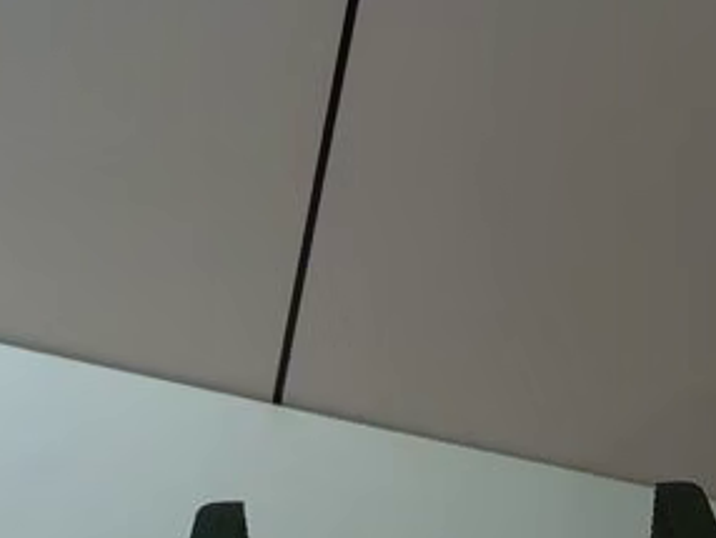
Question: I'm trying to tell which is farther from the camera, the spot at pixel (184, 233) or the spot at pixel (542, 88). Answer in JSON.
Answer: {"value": "spot at pixel (184, 233)"}

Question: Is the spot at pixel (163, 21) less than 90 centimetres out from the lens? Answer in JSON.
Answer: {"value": true}

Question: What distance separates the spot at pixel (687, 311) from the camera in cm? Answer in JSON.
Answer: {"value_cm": 42.4}

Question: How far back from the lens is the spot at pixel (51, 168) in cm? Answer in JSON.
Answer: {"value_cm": 43.4}

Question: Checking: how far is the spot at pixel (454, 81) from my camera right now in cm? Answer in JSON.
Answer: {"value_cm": 38.8}

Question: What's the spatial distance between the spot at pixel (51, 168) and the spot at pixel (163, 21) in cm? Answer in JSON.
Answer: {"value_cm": 8.8}

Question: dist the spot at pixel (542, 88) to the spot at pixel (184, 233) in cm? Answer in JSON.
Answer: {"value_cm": 16.9}

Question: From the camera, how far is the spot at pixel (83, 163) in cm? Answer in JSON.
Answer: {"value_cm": 43.1}

